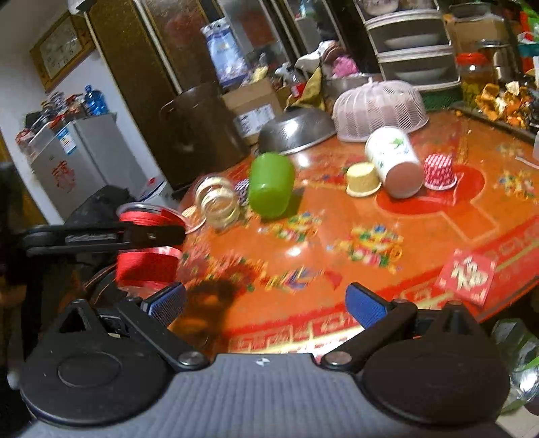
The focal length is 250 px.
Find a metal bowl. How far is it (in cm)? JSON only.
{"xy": [300, 128], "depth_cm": 59.0}
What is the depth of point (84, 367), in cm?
4.1
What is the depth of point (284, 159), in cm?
37.2
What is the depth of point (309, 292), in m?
0.231
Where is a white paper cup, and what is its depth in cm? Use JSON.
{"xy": [388, 148], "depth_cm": 27.2}
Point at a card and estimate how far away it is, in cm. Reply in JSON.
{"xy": [468, 274], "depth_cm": 16.2}
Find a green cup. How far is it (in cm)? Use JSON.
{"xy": [272, 175], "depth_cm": 34.4}
